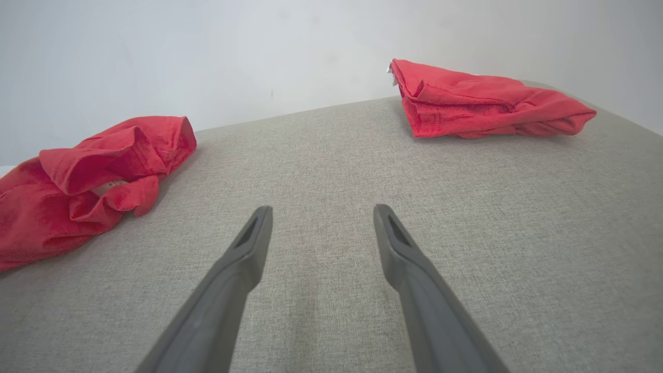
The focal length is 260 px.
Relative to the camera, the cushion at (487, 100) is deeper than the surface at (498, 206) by 4.1 cm.
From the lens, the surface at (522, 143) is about 23.7 cm away.
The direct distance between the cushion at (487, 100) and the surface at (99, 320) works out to 35.2 cm.
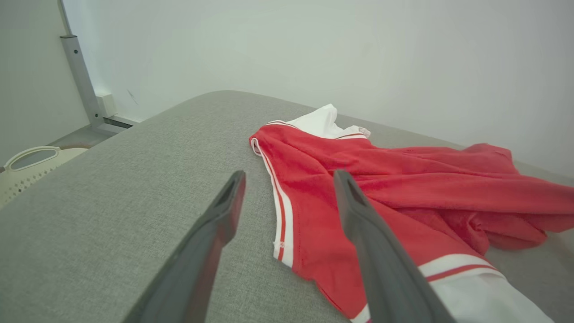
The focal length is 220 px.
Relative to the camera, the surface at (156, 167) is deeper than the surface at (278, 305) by 9.2 cm.
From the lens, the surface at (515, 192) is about 19.7 cm away.
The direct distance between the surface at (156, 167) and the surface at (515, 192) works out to 38.1 cm.
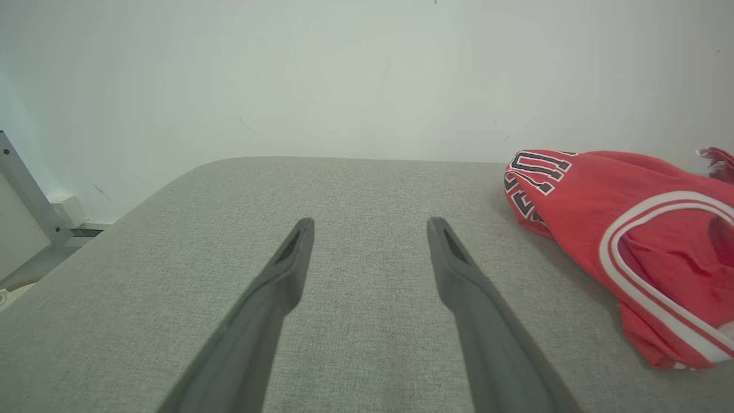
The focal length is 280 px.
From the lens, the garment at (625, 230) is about 21.3 cm away.
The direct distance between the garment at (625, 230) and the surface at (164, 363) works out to 35.9 cm.
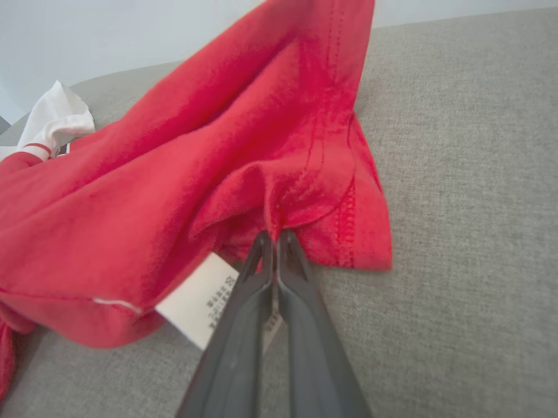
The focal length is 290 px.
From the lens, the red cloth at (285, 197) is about 11.2 cm away.
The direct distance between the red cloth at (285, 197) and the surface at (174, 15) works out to 52.8 cm.
